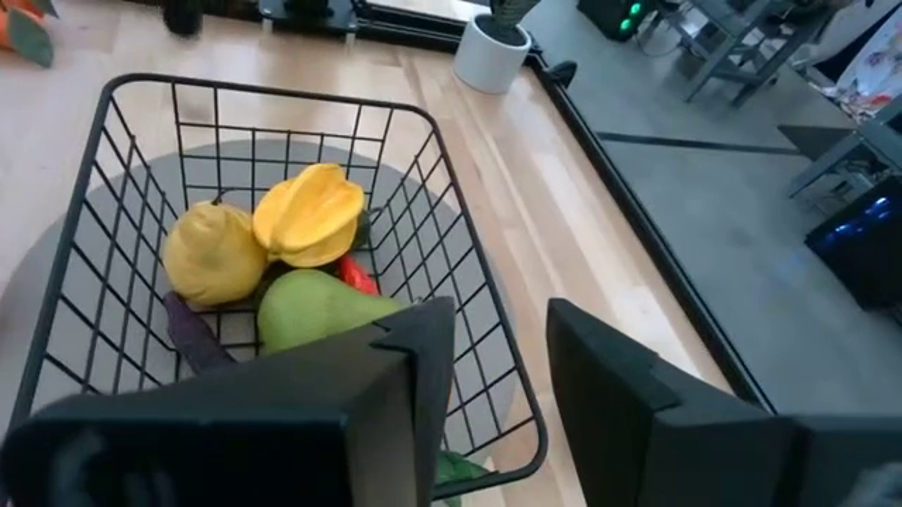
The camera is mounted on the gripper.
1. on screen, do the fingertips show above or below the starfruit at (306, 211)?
Below
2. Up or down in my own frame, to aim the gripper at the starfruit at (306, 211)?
Down
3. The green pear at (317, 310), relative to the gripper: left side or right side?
Left
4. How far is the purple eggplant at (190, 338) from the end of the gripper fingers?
26.1 centimetres
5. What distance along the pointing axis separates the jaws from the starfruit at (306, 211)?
22.2 centimetres
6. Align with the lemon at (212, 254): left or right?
Left
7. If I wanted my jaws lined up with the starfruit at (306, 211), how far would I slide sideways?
Left 11.7 centimetres
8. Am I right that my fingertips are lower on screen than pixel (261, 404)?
No
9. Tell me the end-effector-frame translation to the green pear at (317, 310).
Left 9.4 centimetres, down 7.8 centimetres and forward 15.3 centimetres
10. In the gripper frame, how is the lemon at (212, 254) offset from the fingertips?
Left 16.9 centimetres, down 5.1 centimetres and forward 18.0 centimetres
